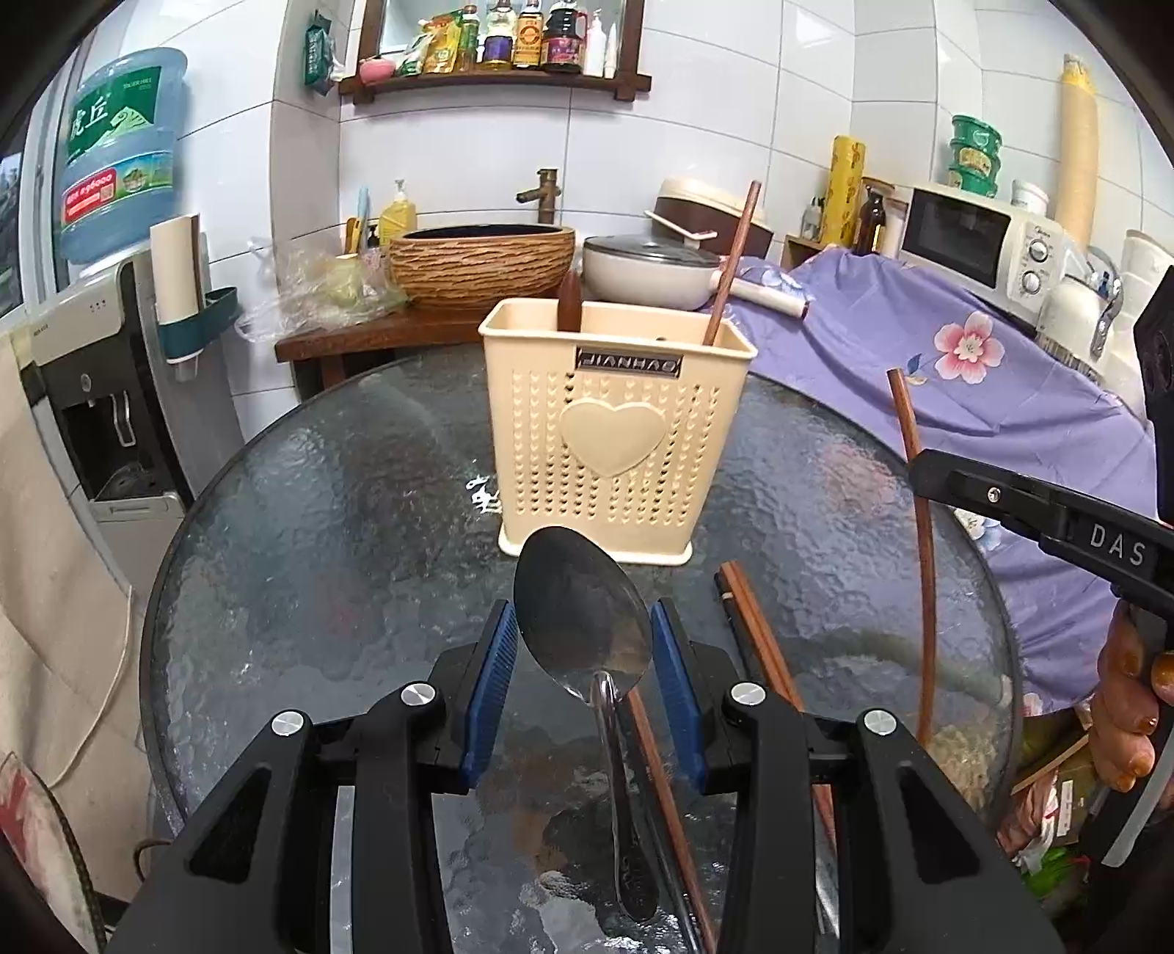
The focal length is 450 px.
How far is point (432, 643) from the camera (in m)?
0.242
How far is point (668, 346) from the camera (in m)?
0.207
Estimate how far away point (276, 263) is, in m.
0.602
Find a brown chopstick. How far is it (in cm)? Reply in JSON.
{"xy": [899, 389], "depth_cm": 14.9}
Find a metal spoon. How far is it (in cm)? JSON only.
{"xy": [585, 624], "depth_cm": 11.5}
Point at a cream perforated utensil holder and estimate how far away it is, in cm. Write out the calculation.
Position in the image: (613, 419)
Edge pixels: (491, 424), (725, 439)
Span in the image = √((725 − 491)² + (439 − 424)²) = 234 px
Actual span ≈ 13.0 cm
Depth = focal length × actual span ÷ span in the image = 450 × 13.0 ÷ 234 = 25.0 cm
